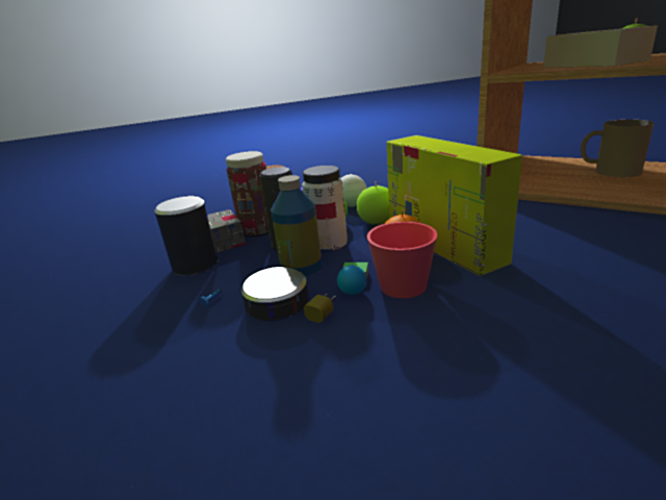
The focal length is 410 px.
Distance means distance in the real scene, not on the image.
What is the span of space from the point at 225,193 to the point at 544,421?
889 millimetres

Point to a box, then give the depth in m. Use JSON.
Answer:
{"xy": [458, 197], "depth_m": 0.560}

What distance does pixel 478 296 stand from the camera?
20.61 inches

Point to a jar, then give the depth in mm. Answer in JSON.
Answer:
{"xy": [327, 205], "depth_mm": 642}

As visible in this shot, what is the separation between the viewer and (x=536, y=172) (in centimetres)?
92.0

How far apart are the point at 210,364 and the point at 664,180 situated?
887 millimetres

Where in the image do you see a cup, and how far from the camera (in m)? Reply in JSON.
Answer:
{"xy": [403, 264], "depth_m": 0.504}

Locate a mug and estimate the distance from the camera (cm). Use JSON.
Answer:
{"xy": [620, 147], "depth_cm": 81.6}

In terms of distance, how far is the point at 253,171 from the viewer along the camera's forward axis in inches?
28.20

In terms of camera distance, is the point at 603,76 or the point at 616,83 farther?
the point at 616,83

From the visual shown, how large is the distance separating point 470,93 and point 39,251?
238.9 centimetres

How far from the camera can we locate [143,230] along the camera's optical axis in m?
0.860

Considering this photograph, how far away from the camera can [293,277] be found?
542 millimetres

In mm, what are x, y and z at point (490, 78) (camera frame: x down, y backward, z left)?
(-316, -758, -291)

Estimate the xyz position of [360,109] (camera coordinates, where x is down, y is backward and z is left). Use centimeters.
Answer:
(-77.5, -227.7, -15.3)

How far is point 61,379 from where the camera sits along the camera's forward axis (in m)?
0.454

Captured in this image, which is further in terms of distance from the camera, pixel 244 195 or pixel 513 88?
pixel 513 88

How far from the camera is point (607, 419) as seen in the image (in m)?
0.342

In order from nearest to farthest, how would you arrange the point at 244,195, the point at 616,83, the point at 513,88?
the point at 244,195
the point at 513,88
the point at 616,83

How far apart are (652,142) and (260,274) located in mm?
1146

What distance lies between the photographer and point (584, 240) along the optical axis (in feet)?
2.080
